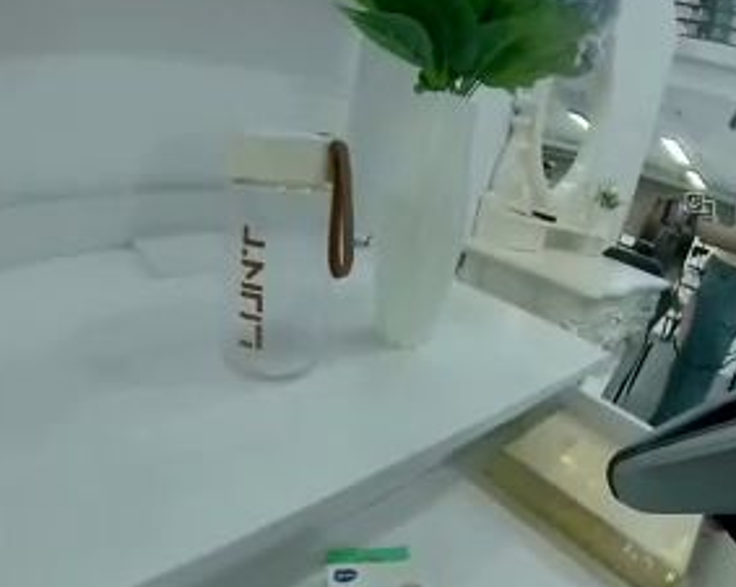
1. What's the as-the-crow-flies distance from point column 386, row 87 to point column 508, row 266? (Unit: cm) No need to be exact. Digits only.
52
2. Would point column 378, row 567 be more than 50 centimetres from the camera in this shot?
No
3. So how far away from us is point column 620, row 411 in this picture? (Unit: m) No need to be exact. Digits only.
0.40
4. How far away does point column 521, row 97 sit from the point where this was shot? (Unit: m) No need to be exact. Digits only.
1.15
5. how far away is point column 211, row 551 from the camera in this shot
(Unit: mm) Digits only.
140
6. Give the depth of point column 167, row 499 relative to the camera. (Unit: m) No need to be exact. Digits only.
0.16
